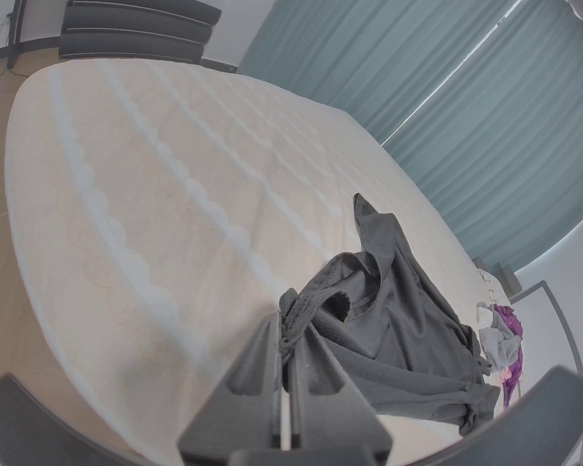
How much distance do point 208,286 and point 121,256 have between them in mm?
61

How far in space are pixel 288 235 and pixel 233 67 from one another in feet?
7.510

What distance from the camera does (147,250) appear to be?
0.113m

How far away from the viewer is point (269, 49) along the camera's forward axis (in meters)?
1.408

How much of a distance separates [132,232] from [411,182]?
1.247 m

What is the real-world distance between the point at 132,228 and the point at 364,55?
1.796 metres

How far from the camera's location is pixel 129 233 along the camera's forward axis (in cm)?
11.0

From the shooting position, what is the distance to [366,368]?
0.478 ft

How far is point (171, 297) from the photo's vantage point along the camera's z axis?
10.9 centimetres

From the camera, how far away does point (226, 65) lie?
5.003ft

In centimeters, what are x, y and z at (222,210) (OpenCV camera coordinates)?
(-6.0, -1.9, 16.5)

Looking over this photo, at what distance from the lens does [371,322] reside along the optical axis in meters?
0.183

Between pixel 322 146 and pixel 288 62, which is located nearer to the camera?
pixel 322 146

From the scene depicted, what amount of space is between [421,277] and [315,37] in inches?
75.56

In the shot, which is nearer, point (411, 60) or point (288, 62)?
point (411, 60)

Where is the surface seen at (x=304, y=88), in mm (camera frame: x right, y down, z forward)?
(123, -1248, 1452)

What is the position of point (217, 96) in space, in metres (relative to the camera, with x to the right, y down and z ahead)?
(-0.125, -0.230, 0.275)

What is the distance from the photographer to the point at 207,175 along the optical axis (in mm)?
176

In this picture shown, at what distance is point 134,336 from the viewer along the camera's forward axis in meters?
0.086

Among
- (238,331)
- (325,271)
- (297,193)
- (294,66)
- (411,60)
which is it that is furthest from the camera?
(294,66)

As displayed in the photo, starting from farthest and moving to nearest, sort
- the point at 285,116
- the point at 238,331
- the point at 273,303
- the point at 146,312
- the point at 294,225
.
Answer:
the point at 285,116, the point at 294,225, the point at 273,303, the point at 238,331, the point at 146,312

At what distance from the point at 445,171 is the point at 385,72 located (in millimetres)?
867

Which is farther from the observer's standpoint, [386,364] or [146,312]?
[386,364]
